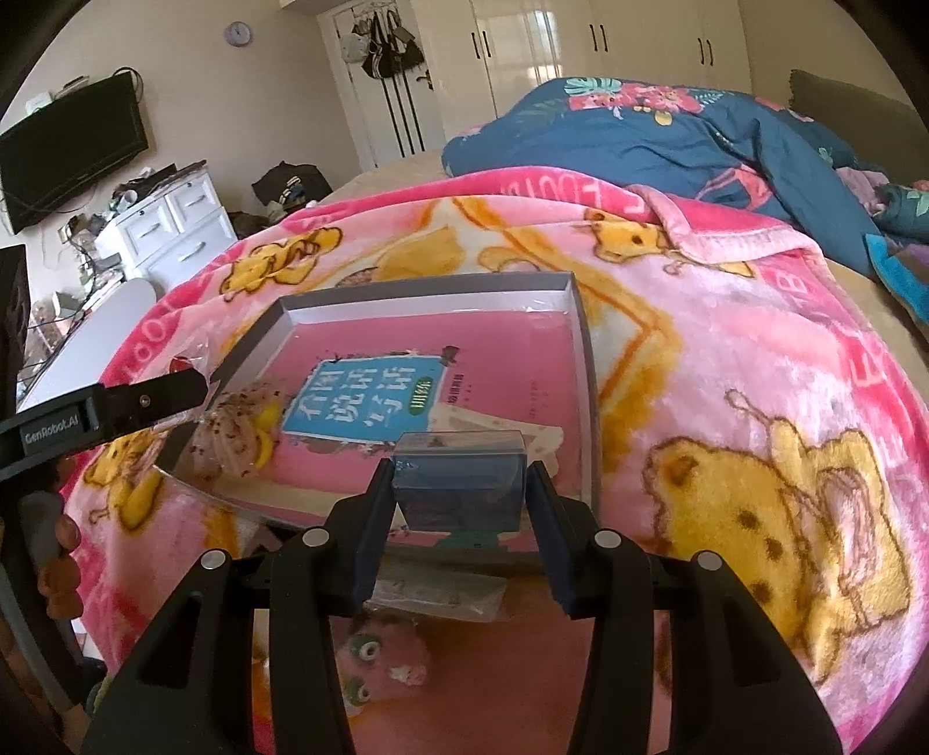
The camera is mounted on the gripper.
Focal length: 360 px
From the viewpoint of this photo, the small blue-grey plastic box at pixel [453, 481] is 10.4 cm away.
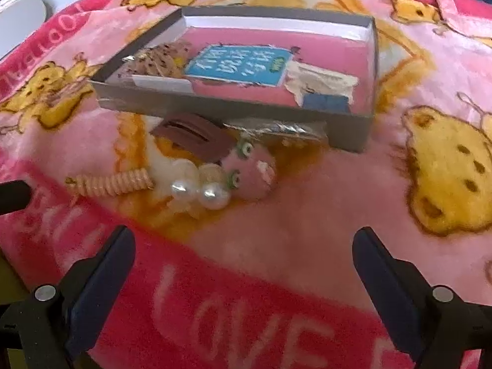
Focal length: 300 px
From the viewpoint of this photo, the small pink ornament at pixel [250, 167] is 21.0 cm away.
